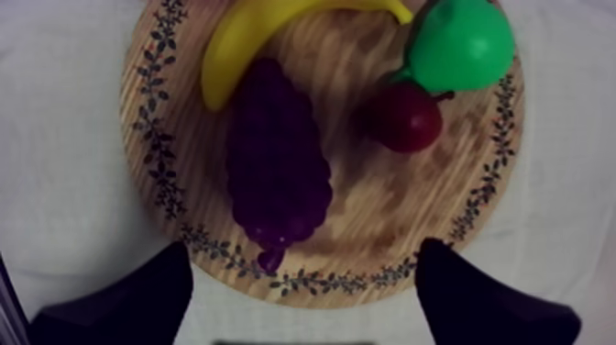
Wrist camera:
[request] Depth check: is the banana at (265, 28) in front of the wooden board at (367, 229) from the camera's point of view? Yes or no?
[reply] yes
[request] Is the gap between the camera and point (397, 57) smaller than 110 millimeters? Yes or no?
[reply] no
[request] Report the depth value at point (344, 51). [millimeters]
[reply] 228 millimeters
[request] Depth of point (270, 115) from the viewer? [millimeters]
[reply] 198 millimeters
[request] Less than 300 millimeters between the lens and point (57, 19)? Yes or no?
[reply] yes
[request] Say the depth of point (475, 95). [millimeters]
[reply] 252 millimeters
